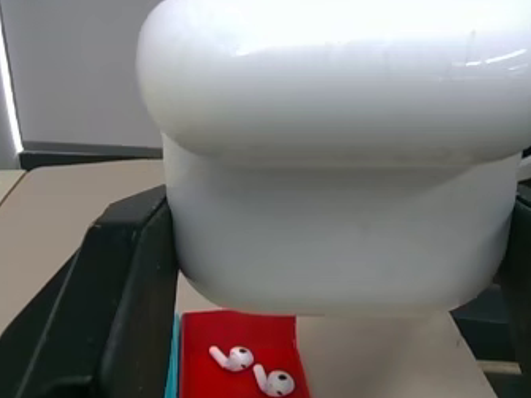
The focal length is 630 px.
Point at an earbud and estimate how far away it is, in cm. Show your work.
Pixel: (276, 384)
Opposite edges: (256, 378), (294, 388)
Size in pixels = sqrt((294 - 256)^2 + (388 - 378)^2) = 39 px
Physical size: about 2.2 cm
Depth = focal length * physical size / size in pixels = 630 * 2.2 / 39 = 35.5 cm
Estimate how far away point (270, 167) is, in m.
0.080
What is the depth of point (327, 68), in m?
0.071
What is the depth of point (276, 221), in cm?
8.7
